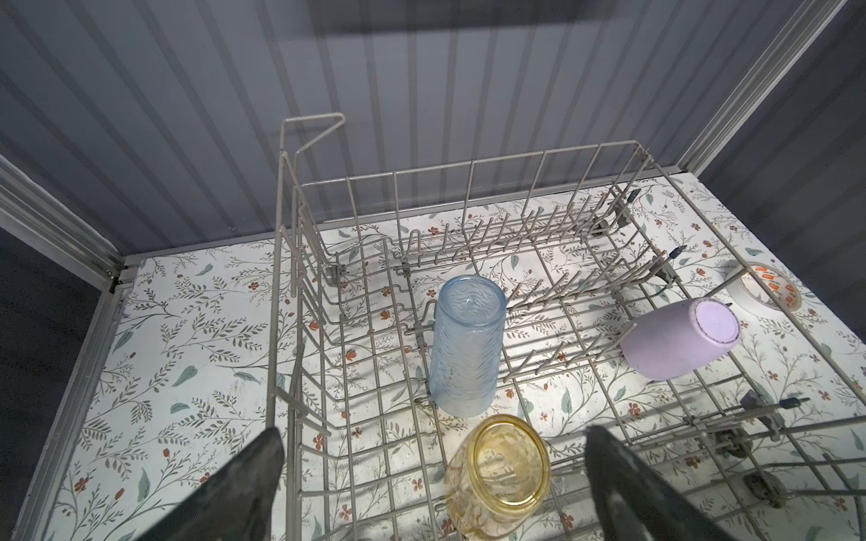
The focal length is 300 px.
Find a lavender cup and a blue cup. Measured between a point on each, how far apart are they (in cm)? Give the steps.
Lavender cup: at (679, 337), depth ~ 32.9 cm
Blue cup: at (468, 346), depth ~ 28.2 cm
Difference in the image plane ~ 23.4 cm
Depth difference = 32.9 - 28.2 = 4.7 cm
Distance = sqrt(difference in the image plane**2 + depth difference**2) = sqrt(23.4**2 + 4.7**2) = 23.9 cm
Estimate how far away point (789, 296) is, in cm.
49.6
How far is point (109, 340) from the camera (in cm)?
44.2
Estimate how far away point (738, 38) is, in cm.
50.7
